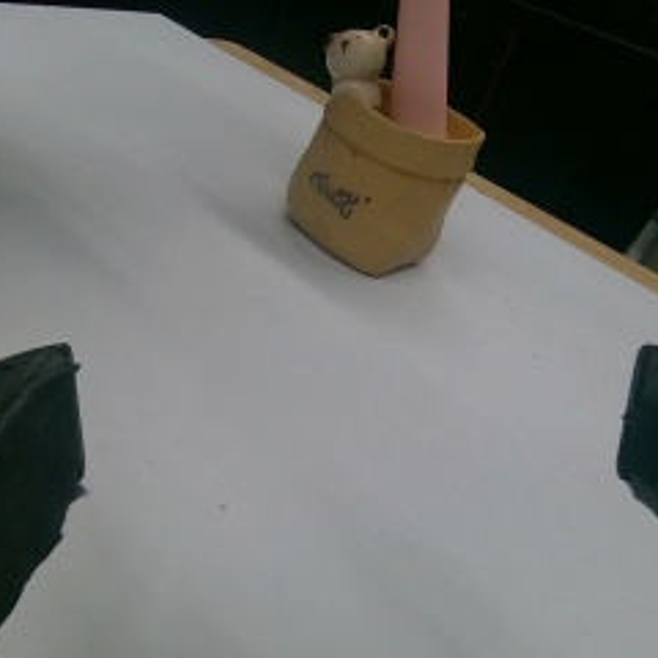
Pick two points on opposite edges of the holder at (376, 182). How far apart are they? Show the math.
True size ≈ 7.5 cm
Opposite edges: (310, 144), (446, 210)
Apparent size = √((446 - 310)² + (210 - 144)²) = 151 px
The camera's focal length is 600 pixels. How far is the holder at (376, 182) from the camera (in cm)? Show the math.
Distance from the camera = focal length · true size / apparent size = 600 · 7.5 / 151 = 29.8 cm
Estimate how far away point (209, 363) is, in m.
0.224
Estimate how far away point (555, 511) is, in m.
0.211
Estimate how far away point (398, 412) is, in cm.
23.0
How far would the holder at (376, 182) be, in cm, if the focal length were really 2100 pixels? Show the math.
Distance from the camera = focal length · true size / apparent size = 2100 · 7.5 / 151 = 104.3 cm
